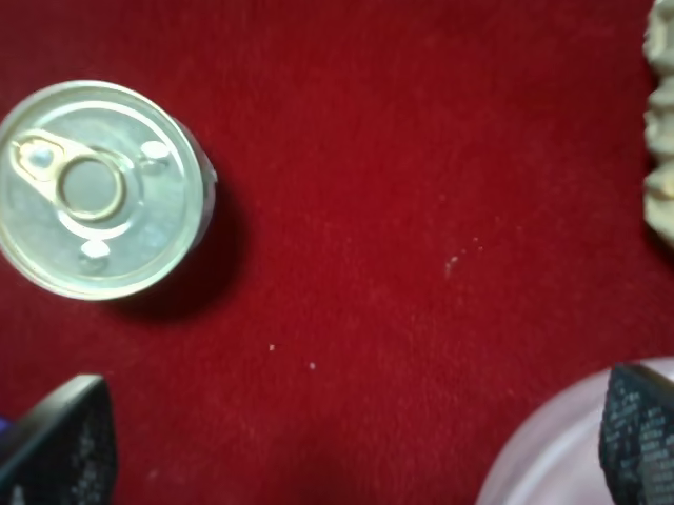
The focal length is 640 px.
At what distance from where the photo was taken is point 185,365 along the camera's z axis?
234 millimetres

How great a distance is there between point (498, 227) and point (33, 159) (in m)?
0.156

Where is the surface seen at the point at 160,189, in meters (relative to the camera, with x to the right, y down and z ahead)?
(-0.055, -0.020, 0.198)

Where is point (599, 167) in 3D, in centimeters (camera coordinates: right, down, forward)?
(9.4, -3.1, 23.3)

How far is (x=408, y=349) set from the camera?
236 millimetres

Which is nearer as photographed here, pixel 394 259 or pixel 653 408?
pixel 653 408

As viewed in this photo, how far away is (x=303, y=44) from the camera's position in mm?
226

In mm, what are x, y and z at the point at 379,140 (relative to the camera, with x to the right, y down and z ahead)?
(14, -41, 229)

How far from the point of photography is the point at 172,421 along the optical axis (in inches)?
9.29

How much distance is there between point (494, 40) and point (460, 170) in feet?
0.154

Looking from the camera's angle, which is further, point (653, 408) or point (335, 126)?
point (335, 126)

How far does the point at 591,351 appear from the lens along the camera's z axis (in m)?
0.239

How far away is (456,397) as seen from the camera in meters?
0.238

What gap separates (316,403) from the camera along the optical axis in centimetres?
23.7

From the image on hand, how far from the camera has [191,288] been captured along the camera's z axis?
232mm

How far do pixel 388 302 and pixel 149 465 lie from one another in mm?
107

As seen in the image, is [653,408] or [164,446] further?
[164,446]

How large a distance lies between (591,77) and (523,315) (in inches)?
3.48

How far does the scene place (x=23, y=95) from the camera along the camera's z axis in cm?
22.4

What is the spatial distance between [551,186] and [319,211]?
8.4cm

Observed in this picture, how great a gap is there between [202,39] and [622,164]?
15.5 cm
